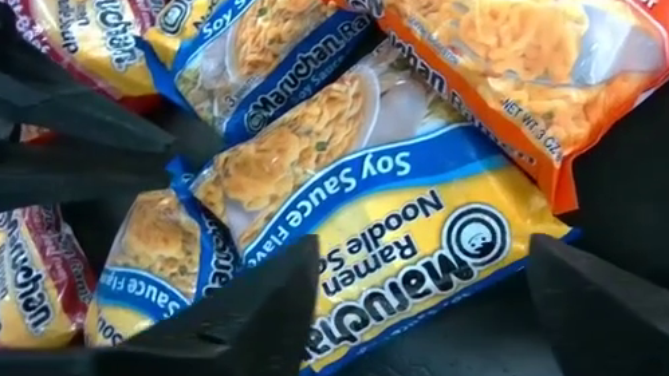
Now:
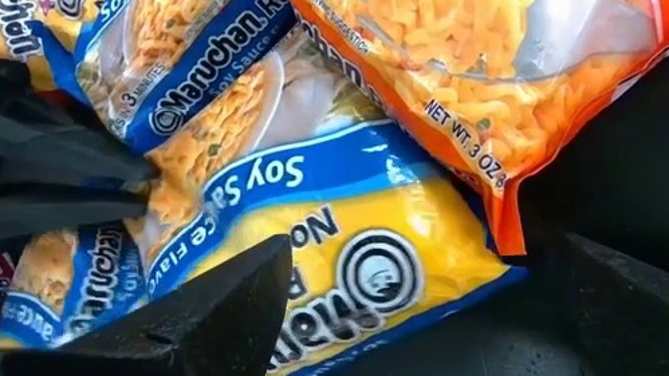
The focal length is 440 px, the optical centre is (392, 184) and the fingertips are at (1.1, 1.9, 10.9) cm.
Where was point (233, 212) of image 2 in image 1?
[346, 197]
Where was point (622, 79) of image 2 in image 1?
[642, 90]
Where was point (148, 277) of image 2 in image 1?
[245, 257]
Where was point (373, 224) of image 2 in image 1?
[471, 200]
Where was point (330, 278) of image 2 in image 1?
[437, 242]
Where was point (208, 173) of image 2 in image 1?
[318, 165]
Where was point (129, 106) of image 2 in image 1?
[229, 106]
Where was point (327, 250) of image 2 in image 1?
[434, 221]
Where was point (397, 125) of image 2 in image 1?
[475, 126]
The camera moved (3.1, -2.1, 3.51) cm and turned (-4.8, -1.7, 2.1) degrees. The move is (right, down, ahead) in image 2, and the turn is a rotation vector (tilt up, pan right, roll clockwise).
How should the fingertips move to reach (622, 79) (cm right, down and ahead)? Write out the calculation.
Same point in image 1: (642, 90)
Lens distortion: small
With the camera's turn undone = (642, 90) rotated by (4.8, 1.7, -2.1) degrees = (661, 39)
Parallax in y = 39 − 79 = -40 px
Pixels from centre = 39 − 184 = -145 px
Depth = (focal length × move down − pixels from centre × move ahead) ÷ parallax = (440 × (-2.1) − (-145) × 3.51) ÷ (-40) = (-924 − (-508.95)) ÷ (-40) = -415.05 ÷ (-40) = 10.4 cm
Right of the camera = (x − centre x) × depth ÷ focal length = (622 − 392) × 10.4 ÷ 440 = 5.4 cm
Down from the camera = (y − centre y) × depth ÷ focal length = (79 − 184) × 10.4 ÷ 440 = -2.5 cm
From the fingertips = (right, down, depth) − fingertips = (5.4, -2.5, 10.4) − (1.1, 1.9, 10.9) = (4.3, -4.4, -0.5) cm
If I closed now, would that point be between the fingertips? no
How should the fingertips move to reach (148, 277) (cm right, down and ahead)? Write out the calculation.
Same point in image 1: (245, 257)
Lens distortion: small
With the camera's turn undone = (245, 257) rotated by (4.8, 1.7, -2.1) degrees = (263, 224)
Parallax in x = 263 − 148 = 115 px
Pixels from centre = 263 − 392 = -129 px
Depth = (focal length × move right − pixels from centre × move ahead) ÷ parallax = (440 × 3.1 − (-129) × 3.51) ÷ 115 = (1364 − (-452.79)) ÷ 115 = 1816.79 ÷ 115 = 15.8 cm
Right of the camera = (x − centre x) × depth ÷ focal length = (148 − 392) × 15.8 ÷ 440 = -8.8 cm
Down from the camera = (y − centre y) × depth ÷ focal length = (277 − 184) × 15.8 ÷ 440 = 3.3 cm
From the fingertips = (right, down, depth) − fingertips = (-8.8, 3.3, 15.8) − (1.1, 1.9, 10.9) = (-9.9, 1.4, 4.9) cm
If I closed now, would that point be between the fingertips? no
